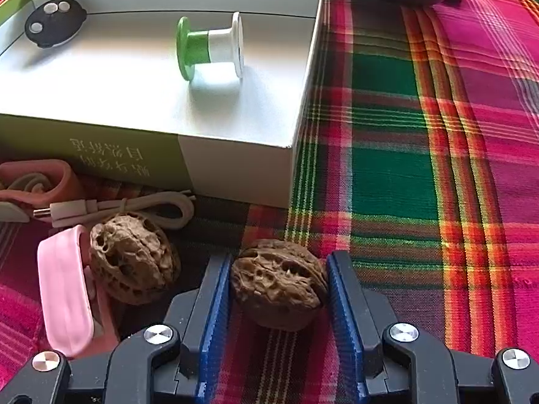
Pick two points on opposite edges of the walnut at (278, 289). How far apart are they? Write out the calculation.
Real size ≈ 2.7 cm
Edge pixels: (271, 328), (287, 241)
Size in the image = √((287 - 271)² + (328 - 241)²) = 88 px
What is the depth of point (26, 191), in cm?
13.1
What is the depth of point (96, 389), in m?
0.06
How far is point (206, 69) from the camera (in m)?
0.19
